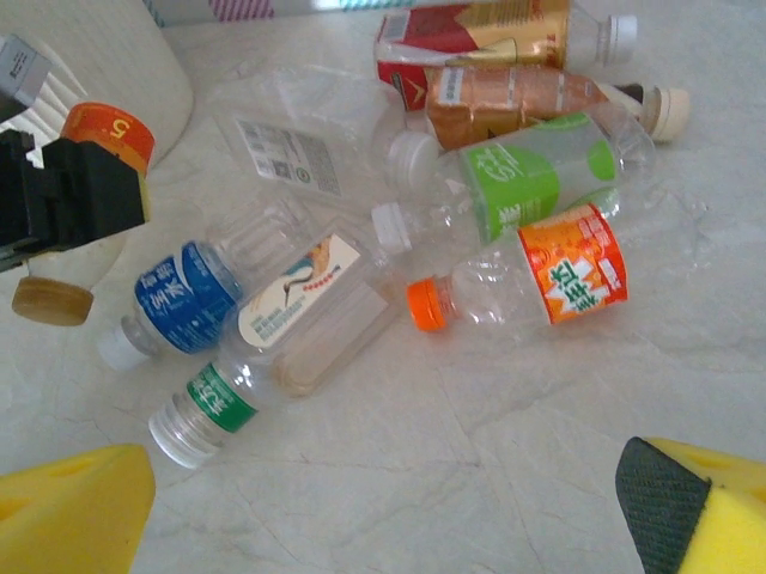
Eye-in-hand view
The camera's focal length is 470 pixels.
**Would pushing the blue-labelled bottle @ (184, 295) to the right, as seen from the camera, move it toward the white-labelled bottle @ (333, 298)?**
Yes.

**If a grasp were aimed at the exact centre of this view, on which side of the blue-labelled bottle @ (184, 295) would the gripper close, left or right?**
Right.

